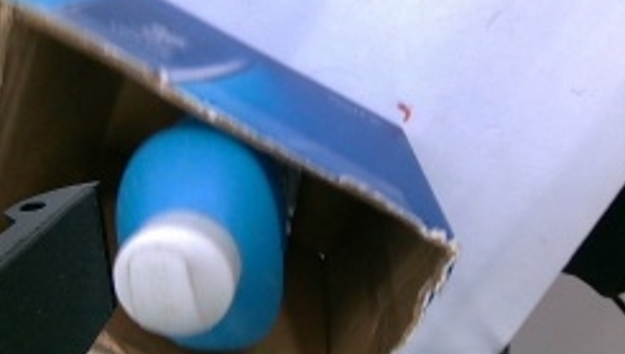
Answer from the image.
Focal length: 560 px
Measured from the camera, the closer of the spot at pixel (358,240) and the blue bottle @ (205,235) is the blue bottle @ (205,235).
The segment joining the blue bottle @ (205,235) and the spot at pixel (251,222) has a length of 0.022 meters.
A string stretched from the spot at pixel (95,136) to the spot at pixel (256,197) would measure 0.182 meters.
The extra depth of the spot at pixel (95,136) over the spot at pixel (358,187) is 0.148 meters.
